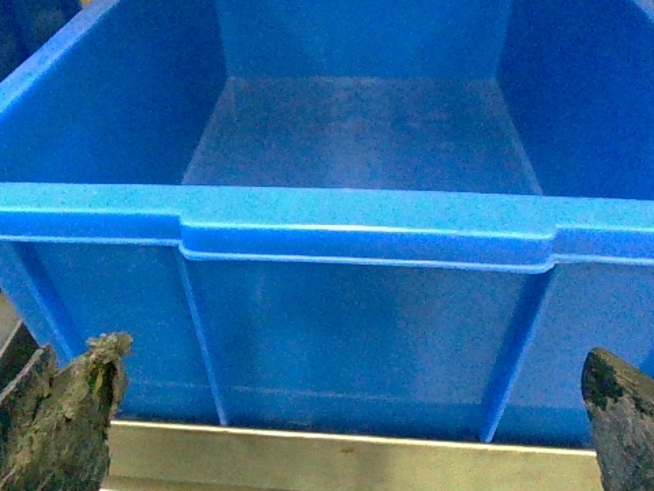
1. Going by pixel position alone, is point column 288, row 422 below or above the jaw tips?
Point column 288, row 422 appears below the jaw tips in the photo.
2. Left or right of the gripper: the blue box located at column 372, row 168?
Right, judging by the image.
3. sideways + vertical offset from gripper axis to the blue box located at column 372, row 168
Move 2.1 inches to the right and 4.9 inches down.
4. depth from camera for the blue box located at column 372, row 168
Approximately 19.7 inches.
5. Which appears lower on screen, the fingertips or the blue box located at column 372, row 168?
In the image, the fingertips appear lower than the blue box located at column 372, row 168.
